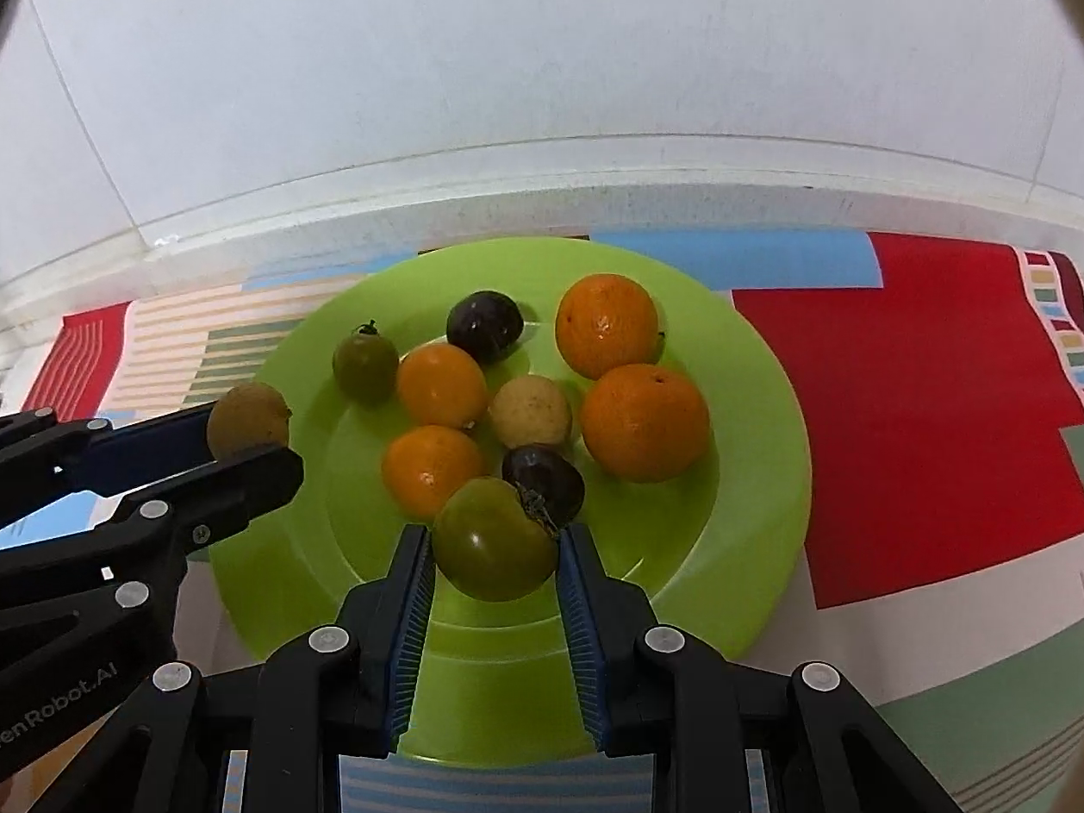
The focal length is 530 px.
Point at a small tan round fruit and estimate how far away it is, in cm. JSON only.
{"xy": [250, 416], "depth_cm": 14.3}
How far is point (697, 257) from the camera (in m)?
0.235
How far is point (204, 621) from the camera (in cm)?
16.6
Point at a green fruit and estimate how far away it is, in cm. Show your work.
Position in the image: (494, 553)
Edges: (451, 497), (528, 593)
Apparent size = sqrt((528 - 451)^2 + (593 - 497)^2) = 123 px
Real size ≈ 2.7 cm
Distance from the camera = focal length * real size / apparent size = 530 * 2.7 / 123 = 11.6 cm
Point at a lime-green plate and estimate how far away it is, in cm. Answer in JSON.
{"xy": [709, 541], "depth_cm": 14.8}
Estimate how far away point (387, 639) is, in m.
0.079
